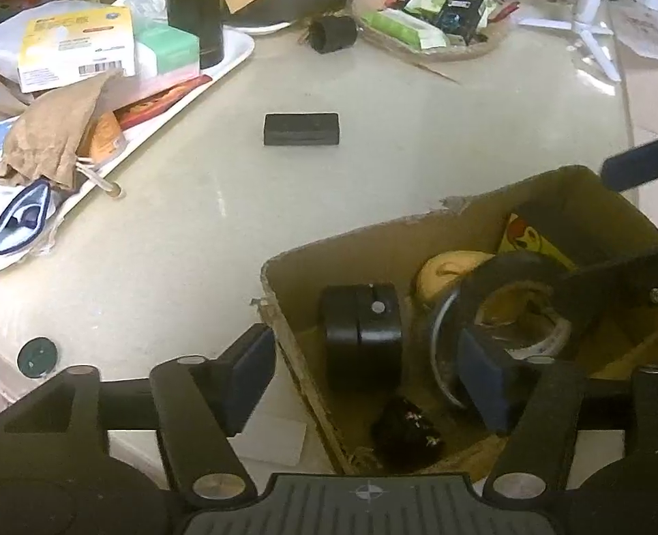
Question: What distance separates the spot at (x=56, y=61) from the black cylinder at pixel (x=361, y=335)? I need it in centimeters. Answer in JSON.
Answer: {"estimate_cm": 34.9}

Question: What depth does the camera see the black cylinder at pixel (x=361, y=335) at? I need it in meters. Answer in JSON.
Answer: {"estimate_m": 0.249}

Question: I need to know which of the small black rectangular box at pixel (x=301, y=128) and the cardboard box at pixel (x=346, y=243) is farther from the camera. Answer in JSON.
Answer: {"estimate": "small black rectangular box"}

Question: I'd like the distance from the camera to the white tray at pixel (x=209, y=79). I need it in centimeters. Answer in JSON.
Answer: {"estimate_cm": 48.4}

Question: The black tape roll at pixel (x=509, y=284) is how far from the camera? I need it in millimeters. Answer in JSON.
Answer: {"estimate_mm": 248}

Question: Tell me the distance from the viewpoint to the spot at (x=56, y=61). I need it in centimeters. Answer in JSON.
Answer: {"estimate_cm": 36.9}

